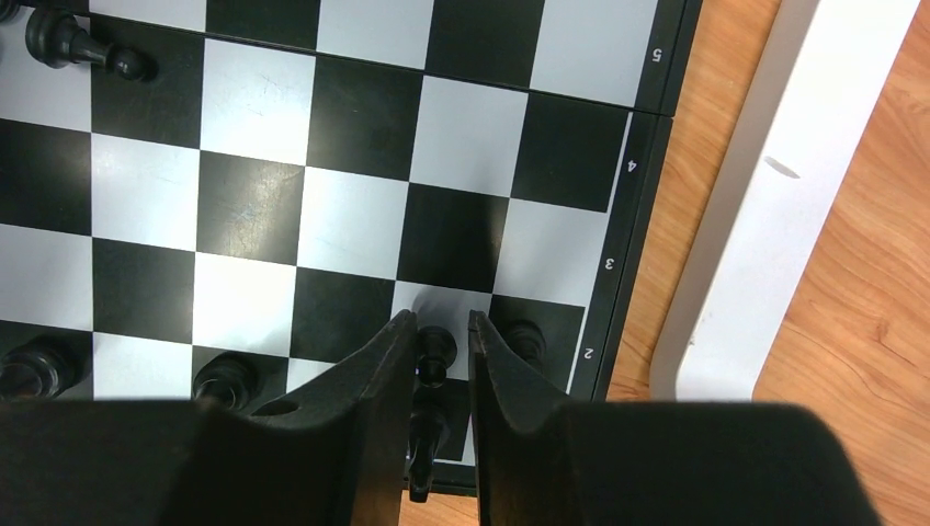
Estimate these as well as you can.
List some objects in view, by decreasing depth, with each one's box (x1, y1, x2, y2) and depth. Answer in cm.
- black chess piece: [192, 353, 259, 411]; 15.2 cm
- black chess piece: [417, 327, 457, 388]; 15.1 cm
- black chess piece: [0, 341, 84, 401]; 14.5 cm
- black and white chessboard: [0, 0, 699, 491]; 14.4 cm
- white rectangular bar: [650, 0, 919, 400]; 14.0 cm
- black chess piece: [25, 7, 154, 81]; 12.1 cm

